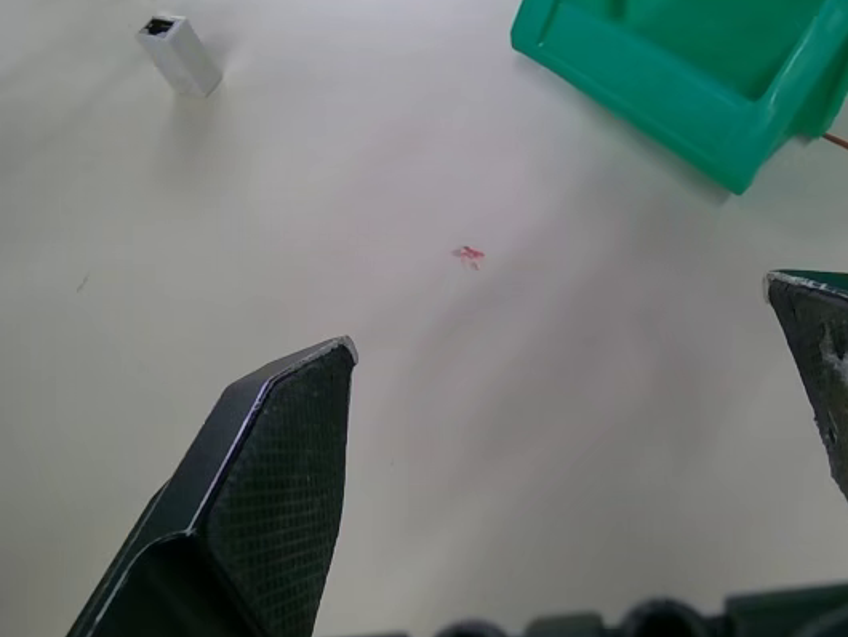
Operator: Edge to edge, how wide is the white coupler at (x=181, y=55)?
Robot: 2.6 cm
